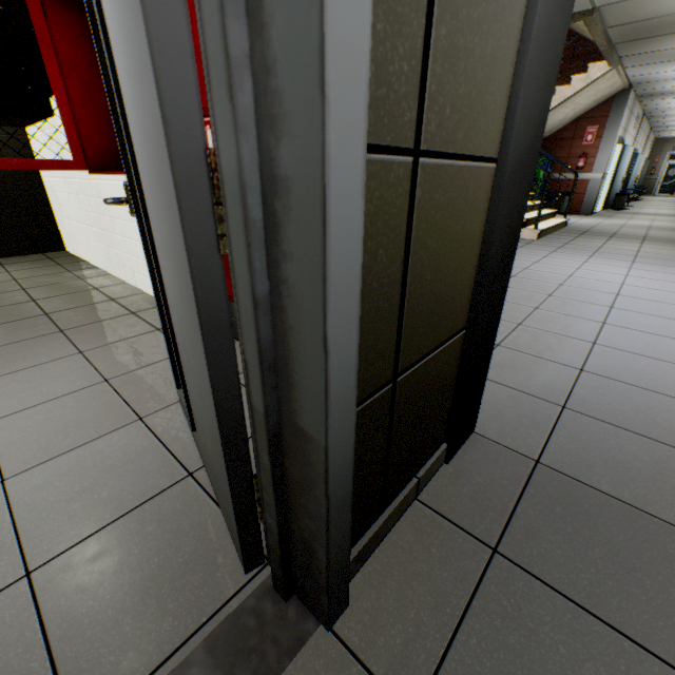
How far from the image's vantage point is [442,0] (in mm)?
564

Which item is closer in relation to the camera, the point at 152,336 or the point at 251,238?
the point at 251,238

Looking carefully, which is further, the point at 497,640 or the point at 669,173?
the point at 669,173

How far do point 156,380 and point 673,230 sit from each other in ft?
35.2

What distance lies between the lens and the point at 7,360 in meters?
2.13

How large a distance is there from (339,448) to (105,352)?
87.3 inches

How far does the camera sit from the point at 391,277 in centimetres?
70

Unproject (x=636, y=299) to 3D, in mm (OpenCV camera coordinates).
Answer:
(2929, -377, 3307)

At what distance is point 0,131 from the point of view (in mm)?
4320

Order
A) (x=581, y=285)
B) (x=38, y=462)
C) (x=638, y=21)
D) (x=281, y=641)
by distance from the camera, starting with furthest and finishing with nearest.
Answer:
(x=638, y=21) > (x=581, y=285) > (x=38, y=462) > (x=281, y=641)

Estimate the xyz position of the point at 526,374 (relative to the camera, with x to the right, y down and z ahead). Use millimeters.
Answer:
(1135, 224, 2023)

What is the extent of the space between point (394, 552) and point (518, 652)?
37 cm

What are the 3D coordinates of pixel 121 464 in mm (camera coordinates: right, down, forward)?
(-880, 519, 1377)

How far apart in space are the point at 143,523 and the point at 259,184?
120 cm

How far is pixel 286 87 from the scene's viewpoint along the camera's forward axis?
41 cm

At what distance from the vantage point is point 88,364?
2.09m

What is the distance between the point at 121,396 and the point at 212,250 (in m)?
1.58

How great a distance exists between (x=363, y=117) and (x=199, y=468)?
137 cm

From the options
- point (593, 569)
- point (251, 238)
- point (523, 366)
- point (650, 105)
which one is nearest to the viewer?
point (251, 238)

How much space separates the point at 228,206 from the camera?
517mm

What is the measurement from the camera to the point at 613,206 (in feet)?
40.0

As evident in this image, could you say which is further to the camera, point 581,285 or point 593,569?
point 581,285

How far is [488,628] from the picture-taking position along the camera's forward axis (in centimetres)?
89
